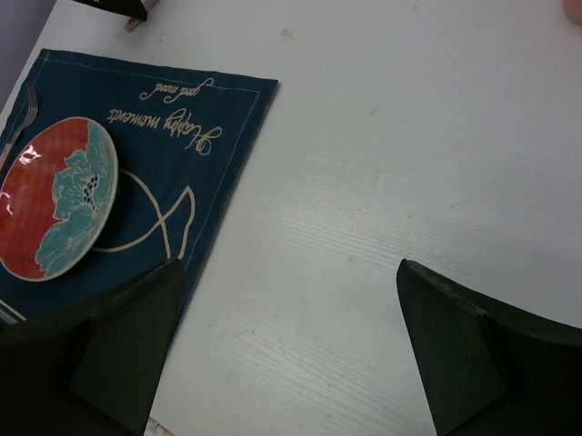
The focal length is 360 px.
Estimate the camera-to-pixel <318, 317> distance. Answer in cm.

Approx. 31.5 centimetres.

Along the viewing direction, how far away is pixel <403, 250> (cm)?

Approx. 30.4 centimetres.

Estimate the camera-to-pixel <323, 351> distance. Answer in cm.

Approx. 30.6 centimetres.

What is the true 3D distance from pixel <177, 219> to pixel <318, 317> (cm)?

Approx. 18.9 centimetres.

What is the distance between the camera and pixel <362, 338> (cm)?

Approx. 29.8 centimetres.

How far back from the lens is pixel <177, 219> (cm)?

Approx. 39.4 centimetres.

